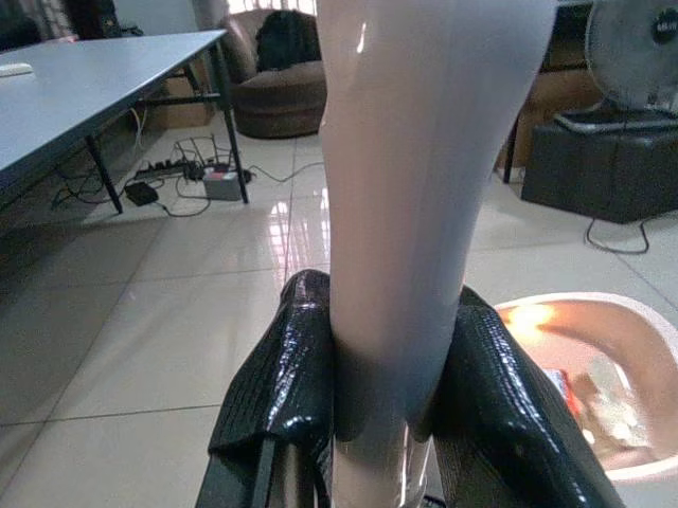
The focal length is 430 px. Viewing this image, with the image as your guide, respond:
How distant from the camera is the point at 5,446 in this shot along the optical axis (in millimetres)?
876

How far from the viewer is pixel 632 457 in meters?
0.46

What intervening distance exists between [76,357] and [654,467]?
1.15 m

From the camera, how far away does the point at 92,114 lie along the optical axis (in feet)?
2.10

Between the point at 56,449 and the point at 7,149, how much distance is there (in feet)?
2.12

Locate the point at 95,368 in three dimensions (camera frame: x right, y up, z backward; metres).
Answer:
(-0.586, -0.267, -1.014)

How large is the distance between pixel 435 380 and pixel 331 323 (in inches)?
0.87

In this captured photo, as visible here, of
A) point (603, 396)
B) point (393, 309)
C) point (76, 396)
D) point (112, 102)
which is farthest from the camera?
point (76, 396)

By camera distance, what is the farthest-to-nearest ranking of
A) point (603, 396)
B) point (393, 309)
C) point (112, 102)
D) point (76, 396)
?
point (76, 396)
point (112, 102)
point (603, 396)
point (393, 309)

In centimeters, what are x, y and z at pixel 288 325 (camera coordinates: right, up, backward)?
(-0.8, -1.0, -6.5)

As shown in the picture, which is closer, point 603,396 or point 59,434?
point 603,396

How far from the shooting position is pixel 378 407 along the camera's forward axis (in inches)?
2.67

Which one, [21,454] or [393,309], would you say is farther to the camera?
[21,454]

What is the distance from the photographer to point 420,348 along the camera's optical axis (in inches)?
2.69

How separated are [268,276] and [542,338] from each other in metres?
0.84

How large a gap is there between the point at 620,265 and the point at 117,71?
53.55 inches

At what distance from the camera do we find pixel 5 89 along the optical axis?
814 mm

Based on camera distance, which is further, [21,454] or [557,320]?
[21,454]

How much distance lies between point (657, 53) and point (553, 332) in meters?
1.13

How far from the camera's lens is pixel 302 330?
2.54 inches

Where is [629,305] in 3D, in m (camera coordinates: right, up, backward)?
(0.356, -0.060, -0.527)

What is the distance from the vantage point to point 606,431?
0.48 metres

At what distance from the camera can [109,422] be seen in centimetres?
89.8
